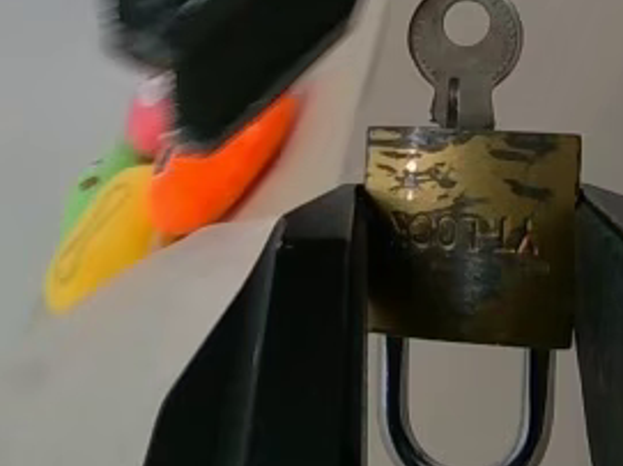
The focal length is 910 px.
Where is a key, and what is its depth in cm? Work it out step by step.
Position in the image: (465, 56)
Edge pixels: (410, 55), (520, 55)
Size in pixels = 520 - 410 = 110 px
Real size: about 1.2 cm
Distance = focal length * real size / size in pixels = 910 * 1.2 / 110 = 9.9 cm
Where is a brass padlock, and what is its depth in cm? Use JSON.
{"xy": [472, 244], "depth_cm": 9.4}
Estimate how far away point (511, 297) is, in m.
0.094
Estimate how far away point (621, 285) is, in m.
0.078
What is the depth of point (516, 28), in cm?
9.9
